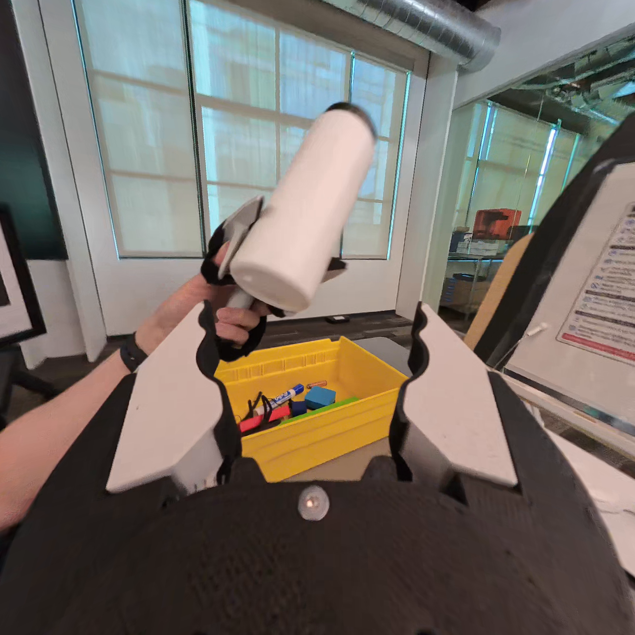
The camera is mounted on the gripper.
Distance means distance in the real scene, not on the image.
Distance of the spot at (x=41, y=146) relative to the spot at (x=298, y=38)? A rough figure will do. 2.64 metres
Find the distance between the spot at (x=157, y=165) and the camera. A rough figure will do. 2.32 metres
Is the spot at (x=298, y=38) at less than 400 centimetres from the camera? Yes
